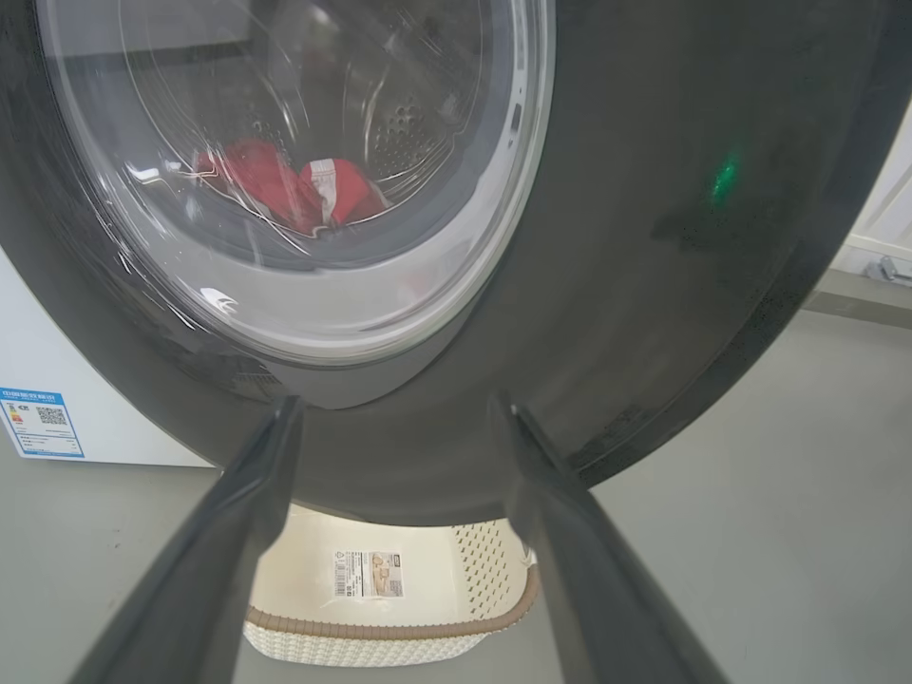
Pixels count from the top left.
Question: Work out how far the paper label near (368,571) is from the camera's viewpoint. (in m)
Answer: 0.559 m

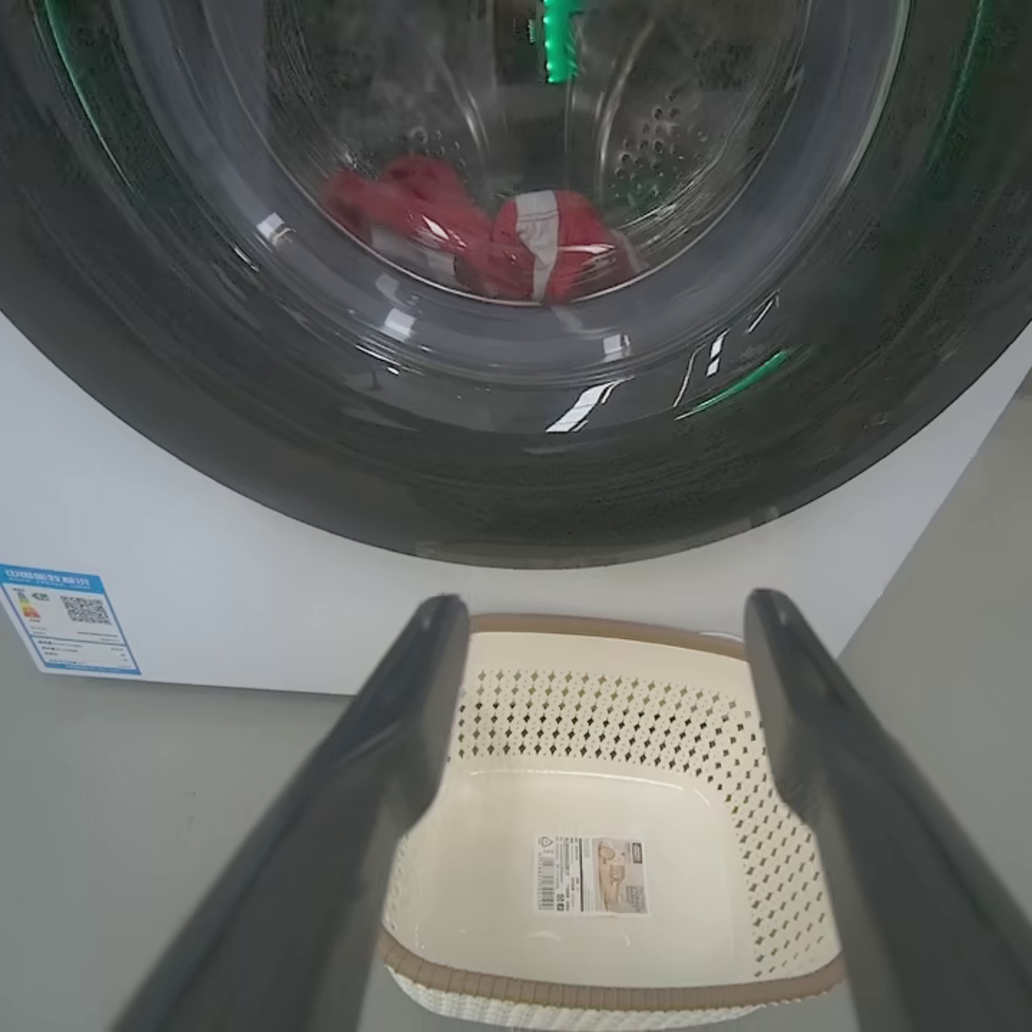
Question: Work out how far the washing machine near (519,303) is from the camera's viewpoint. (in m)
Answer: 0.426 m

